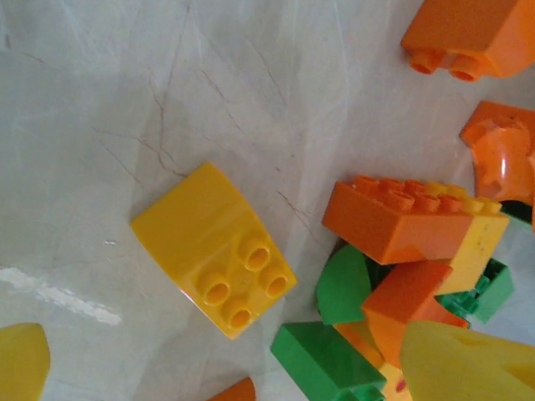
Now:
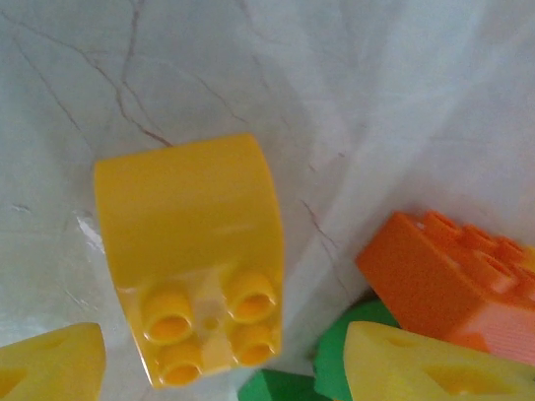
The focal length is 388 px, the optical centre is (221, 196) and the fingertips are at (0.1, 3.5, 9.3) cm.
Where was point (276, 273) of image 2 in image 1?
[265, 236]
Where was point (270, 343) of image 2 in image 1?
[284, 275]
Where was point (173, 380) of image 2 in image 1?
[237, 324]
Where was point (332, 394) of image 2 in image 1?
[339, 318]
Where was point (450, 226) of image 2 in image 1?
[372, 180]
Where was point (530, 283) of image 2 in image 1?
[427, 201]
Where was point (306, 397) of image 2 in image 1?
[321, 338]
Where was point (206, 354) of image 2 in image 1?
[250, 300]
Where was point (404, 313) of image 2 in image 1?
[362, 245]
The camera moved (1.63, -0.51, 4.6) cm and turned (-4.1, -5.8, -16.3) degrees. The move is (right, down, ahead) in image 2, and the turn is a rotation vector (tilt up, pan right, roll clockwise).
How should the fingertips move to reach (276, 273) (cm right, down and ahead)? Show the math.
In image 1: (265, 236)
Lens distortion: small
With the camera's turn undone = (265, 236) rotated by (4.1, 5.8, 16.3) degrees = (295, 225)
Shift in y = 225 − 273 = -48 px
Pixels from centre = 225 − 196 = 29 px
Depth = (focal length × move down − pixels from centre × move ahead) ÷ shift = (388 × (-0.51) − 29 × 4.6) ÷ (-48) = (-197.88 − 133.4) ÷ (-48) = -331.28 ÷ (-48) = 6.9 cm
Right of the camera = (x − centre x) × depth ÷ focal length = (276 − 221) × 6.9 ÷ 388 = 1.0 cm
Down from the camera = (y − centre y) × depth ÷ focal length = (273 − 196) × 6.9 ÷ 388 = 1.4 cm
Offset = (right, down, depth) − fingertips = (1.0, 1.4, 6.9) − (0.1, 3.5, 9.3) = (0.9, -2.1, -2.4) cm
Between the fingers? no
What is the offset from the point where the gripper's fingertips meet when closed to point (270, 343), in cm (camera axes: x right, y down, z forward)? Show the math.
In image 1: (284, 275)
Lens distortion: small
With the camera's turn undone = (284, 275) rotated by (4.1, 5.8, 16.3) degrees = (302, 268)
Shift in y = 268 − 343 = -75 px
Pixels from centre = 268 − 196 = 72 px
Depth = (focal length × move down − pixels from centre × move ahead) ÷ shift = (388 × (-0.51) − 72 × 4.6) ÷ (-75) = (-197.88 − 331.2) ÷ (-75) = -529.08 ÷ (-75) = 7.1 cm
Right of the camera = (x − centre x) × depth ÷ focal length = (270 − 221) × 7.1 ÷ 388 = 0.9 cm
Down from the camera = (y − centre y) × depth ÷ focal length = (343 − 196) × 7.1 ÷ 388 = 2.7 cm
Offset = (right, down, depth) − fingertips = (0.9, 2.7, 7.1) − (0.1, 3.5, 9.3) = (0.8, -0.8, -2.2) cm
Between the fingers? maybe
